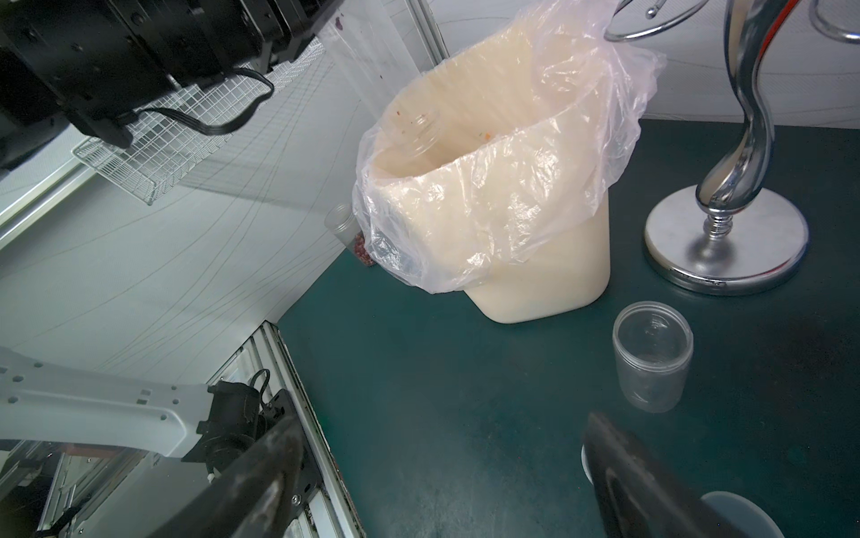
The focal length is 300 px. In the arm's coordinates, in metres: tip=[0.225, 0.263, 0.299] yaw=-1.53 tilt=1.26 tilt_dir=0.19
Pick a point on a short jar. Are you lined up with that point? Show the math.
Short jar: pixel (652, 359)
Spot straight below the gripper: (572, 525)
Error right in the picture ≈ 0.101 m
Error up in the picture ≈ 0.087 m
Picture right, in the arm's axes = (cos(yaw), sin(yaw)) = (cos(-1.53), sin(-1.53)) = (0.041, -0.999)
Picture up, in the arm's axes = (-sin(yaw), cos(yaw)) = (0.999, 0.041)
Move = error right * picture right + error up * picture up = 0.101 * (0.041, -0.999) + 0.087 * (0.999, 0.041) = (0.091, -0.097) m
New position = tip + move = (0.225, 0.263) + (0.091, -0.097) = (0.316, 0.166) m
Distance to move = sqrt(0.091^2 + (-0.097)^2) = 0.133 m
Lined up (within 0.02 m)? 0.133 >= 0.02, so no
